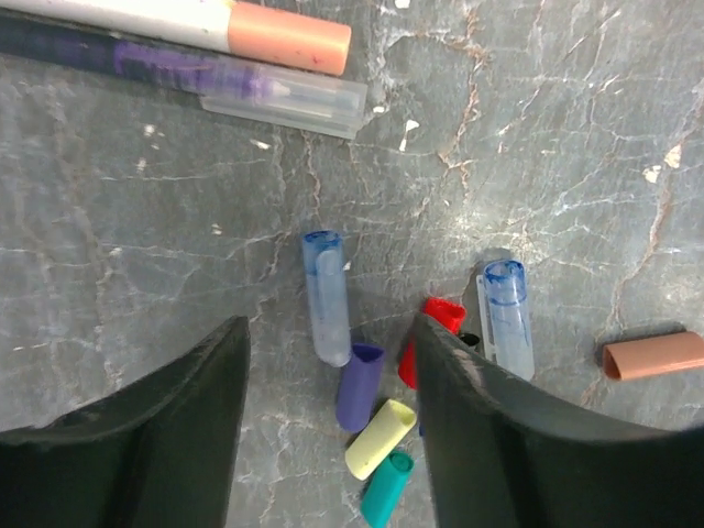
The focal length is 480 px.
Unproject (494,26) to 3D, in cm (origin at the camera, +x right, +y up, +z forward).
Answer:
(3.8, 6.3, 12.7)

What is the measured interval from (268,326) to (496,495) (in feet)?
0.333

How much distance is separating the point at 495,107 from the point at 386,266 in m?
0.057

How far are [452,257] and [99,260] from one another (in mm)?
113

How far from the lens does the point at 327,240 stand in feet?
0.459

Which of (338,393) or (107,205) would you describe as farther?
(338,393)

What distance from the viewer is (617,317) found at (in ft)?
0.534

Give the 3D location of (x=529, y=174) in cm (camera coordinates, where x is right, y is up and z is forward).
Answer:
(5.3, 2.7, 14.3)

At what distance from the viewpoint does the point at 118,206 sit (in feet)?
0.468

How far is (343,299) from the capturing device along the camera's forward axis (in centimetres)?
14.7

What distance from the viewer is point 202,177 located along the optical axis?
0.460 ft

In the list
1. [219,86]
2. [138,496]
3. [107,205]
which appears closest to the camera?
[138,496]

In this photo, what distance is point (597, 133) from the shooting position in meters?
0.139

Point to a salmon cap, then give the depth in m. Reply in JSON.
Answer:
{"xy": [286, 36], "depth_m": 0.119}

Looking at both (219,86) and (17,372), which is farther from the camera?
(17,372)

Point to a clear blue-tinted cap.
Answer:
[327, 297]

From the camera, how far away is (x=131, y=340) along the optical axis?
16.1 cm

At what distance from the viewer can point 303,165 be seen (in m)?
0.140

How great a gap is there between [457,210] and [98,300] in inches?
4.72
